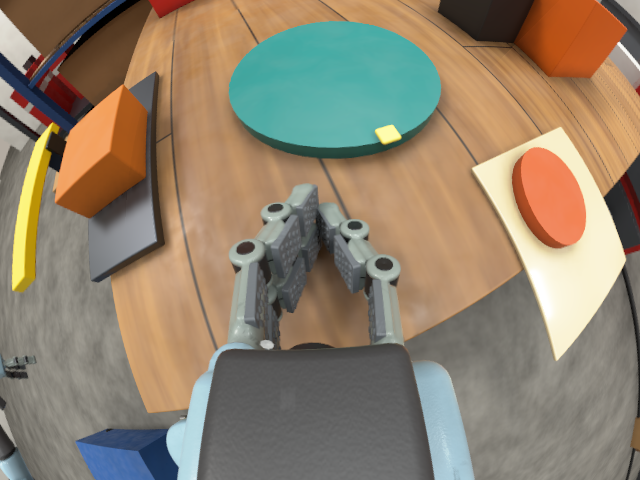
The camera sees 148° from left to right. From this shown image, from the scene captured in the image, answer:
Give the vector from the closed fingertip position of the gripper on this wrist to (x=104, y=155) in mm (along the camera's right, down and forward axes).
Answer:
(-164, -55, -14)

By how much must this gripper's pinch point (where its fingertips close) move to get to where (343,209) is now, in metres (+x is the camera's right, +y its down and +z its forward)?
(0.017, -0.011, 0.023)

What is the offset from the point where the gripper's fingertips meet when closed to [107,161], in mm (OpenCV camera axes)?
(-166, -52, -8)

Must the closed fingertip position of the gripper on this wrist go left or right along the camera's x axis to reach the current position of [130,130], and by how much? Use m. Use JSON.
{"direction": "left", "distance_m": 0.171}

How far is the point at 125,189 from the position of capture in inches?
6.92

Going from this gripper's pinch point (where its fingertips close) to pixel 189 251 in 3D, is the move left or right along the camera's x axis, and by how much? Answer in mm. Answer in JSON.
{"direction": "left", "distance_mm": 98}

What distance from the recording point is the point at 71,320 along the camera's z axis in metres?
1.042

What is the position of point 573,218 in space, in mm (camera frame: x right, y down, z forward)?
(216, -18, 132)

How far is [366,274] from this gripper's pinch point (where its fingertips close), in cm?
5.3

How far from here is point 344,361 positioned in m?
0.033

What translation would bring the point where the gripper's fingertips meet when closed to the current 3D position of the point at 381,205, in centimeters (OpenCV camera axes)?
(4.4, -1.4, 2.2)

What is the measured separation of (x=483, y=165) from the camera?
164 mm

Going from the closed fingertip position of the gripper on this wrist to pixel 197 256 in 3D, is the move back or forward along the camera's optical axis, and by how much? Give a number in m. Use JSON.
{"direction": "forward", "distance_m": 0.024}

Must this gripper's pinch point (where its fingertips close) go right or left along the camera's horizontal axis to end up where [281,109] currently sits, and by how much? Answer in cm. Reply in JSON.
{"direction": "left", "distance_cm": 2.9}

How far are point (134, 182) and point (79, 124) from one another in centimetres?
11.6

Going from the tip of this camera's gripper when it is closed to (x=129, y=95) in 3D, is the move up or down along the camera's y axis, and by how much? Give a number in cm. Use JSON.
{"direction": "up", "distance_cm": 13.5}

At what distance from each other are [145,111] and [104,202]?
0.355 feet

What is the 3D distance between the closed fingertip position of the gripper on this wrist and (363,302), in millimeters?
58

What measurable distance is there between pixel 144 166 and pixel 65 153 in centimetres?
10.7

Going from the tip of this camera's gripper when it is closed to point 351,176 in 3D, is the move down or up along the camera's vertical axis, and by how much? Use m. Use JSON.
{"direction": "up", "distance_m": 0.036}
